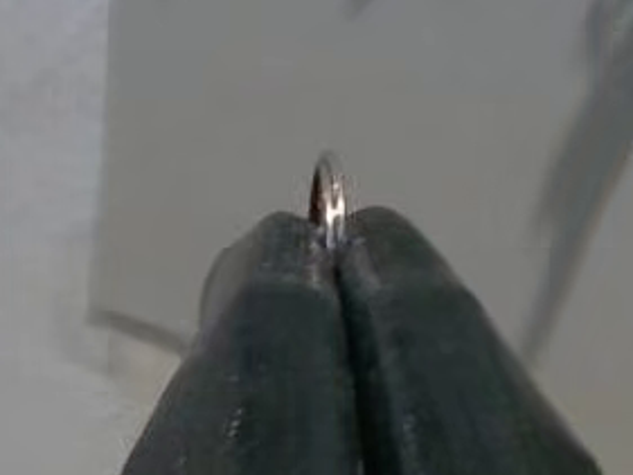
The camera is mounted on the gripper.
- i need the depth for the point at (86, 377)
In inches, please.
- That's 13 inches.
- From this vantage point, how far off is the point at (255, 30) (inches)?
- I'd estimate 11 inches.
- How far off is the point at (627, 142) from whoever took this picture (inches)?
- About 9 inches from the camera.
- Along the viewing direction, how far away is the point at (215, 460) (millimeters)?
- The point at (215, 460) sits about 61 millimeters away.
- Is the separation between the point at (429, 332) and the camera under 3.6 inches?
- yes
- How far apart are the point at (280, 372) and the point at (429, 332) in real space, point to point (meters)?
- I get 0.01 meters.
